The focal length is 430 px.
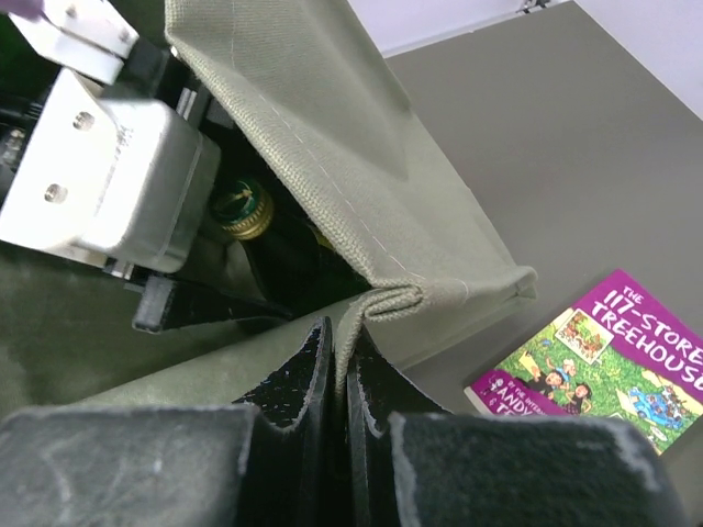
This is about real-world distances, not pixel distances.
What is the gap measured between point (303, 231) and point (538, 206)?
0.332 meters

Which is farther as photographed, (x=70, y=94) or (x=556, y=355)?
(x=556, y=355)

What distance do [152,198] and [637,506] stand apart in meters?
0.109

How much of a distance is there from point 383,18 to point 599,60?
303 millimetres

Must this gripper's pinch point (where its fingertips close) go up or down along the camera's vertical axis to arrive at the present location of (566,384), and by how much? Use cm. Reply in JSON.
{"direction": "down", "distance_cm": 8.2}

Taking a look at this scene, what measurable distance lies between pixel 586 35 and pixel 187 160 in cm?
68.2

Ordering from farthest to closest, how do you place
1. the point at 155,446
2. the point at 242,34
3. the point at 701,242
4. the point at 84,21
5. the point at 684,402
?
1. the point at 701,242
2. the point at 684,402
3. the point at 242,34
4. the point at 84,21
5. the point at 155,446

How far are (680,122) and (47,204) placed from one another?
0.660 m

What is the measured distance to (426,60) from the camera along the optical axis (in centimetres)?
59.0

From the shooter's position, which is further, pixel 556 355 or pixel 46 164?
pixel 556 355

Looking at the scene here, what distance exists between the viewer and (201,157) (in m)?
0.123

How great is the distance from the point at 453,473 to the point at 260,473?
0.048 feet

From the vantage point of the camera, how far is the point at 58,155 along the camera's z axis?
0.104 metres

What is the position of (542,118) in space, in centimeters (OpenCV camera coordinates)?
(23.9, -18.7, 53.6)

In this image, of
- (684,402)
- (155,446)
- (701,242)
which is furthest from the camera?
(701,242)

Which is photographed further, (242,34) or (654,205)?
(654,205)

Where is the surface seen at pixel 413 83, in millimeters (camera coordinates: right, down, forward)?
(83, -244, 570)

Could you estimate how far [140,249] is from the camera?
0.108 meters

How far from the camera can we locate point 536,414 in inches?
14.23

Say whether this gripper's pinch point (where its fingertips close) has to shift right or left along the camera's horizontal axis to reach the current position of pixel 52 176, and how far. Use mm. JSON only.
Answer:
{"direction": "left", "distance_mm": 69}

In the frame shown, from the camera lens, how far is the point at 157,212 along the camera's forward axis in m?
0.110

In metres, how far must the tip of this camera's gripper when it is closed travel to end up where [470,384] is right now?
0.271

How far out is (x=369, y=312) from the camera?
0.362 ft

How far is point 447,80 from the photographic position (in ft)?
1.873

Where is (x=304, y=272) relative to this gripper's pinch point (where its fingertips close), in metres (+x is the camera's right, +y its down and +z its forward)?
(-0.024, -0.017, 0.105)

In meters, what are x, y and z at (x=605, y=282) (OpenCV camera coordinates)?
(0.248, 0.015, 0.416)

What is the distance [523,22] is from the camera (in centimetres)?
62.0
